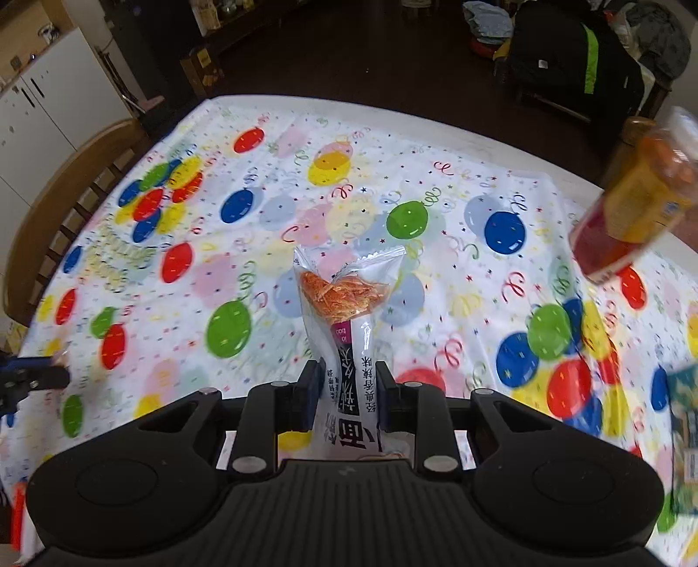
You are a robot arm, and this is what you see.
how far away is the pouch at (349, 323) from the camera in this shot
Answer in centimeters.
The depth is 12.2 cm.

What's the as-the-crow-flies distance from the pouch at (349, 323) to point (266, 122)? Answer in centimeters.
About 37.4 cm apart.

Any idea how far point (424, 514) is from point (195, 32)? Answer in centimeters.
I'd say 252.8 cm.

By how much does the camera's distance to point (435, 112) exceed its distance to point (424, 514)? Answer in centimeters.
The gap is 135.2 cm.

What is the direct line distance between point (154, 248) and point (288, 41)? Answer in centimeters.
Approximately 251.3 cm.

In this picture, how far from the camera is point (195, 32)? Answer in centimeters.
About 150.8 cm from the camera.

